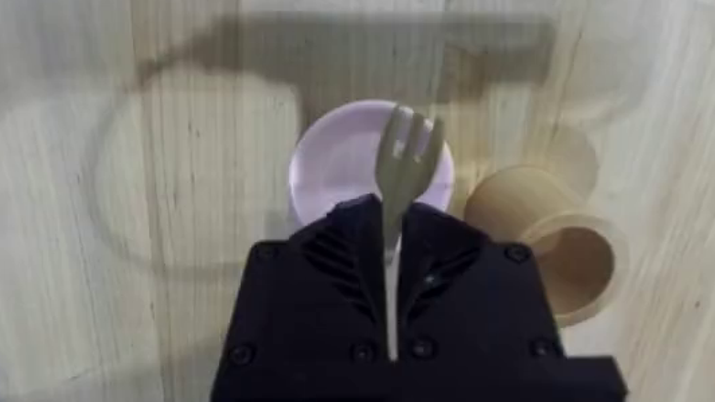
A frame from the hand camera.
Input: Which sits closer to the camera, the pink plate at <339, 162> or the fork at <406, 162>, in this frame?
Output: The fork
Input: Along the viewing direction, how far away is point <647, 71>? A rough figure will do.
Output: 0.24 meters
Input: Depth reading at point <671, 121>? A rough figure will do.
Output: 0.25 meters
Input: What's the distance from my viewpoint to point <34, 125>? A rough figure will do.
Output: 0.23 meters
Input: Distance from camera: which is greater, point <10, 254> or point <676, 296>?
Output: Point <676, 296>
